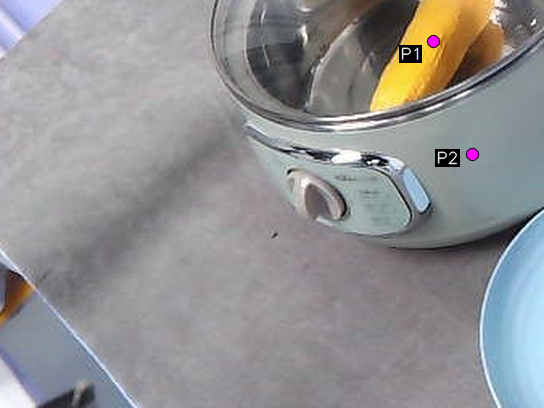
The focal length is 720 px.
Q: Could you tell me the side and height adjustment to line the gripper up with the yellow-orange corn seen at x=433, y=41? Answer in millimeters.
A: Right: 47 mm, up: 39 mm
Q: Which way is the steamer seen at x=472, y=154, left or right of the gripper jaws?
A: Right
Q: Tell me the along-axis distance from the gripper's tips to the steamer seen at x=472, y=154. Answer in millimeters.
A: 259 mm
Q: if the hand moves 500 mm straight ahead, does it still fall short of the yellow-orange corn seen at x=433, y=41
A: No
